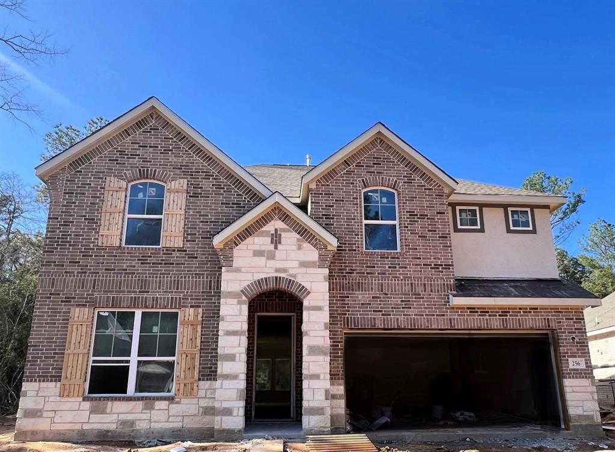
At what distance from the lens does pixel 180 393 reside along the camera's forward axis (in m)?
10.0

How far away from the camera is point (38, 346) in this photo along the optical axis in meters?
10.1

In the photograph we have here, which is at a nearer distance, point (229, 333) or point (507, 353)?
point (229, 333)

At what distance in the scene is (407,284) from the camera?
11227mm

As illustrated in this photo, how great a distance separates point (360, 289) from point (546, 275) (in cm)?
551

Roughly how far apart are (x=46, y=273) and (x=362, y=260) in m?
7.32

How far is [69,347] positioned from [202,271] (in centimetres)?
325

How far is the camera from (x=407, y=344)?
650 inches

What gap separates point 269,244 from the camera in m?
10.6

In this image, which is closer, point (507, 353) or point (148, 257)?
point (148, 257)

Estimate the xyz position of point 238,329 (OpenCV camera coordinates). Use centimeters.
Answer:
(-150, 224, 1002)

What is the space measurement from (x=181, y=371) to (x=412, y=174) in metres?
7.37

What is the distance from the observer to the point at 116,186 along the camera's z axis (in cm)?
1126

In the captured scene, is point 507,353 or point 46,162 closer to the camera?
point 46,162

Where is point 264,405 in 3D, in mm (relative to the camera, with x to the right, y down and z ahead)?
(-1122, 4727, 12188)

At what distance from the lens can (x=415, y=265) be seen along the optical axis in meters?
11.4

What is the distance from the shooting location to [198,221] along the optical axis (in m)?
11.2

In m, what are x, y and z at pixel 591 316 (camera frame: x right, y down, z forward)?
(14.79, 4.70, 24.16)

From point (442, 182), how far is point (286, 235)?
14.4 ft

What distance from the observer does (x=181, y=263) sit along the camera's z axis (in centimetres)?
1088

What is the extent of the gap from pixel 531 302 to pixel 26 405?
37.8 ft
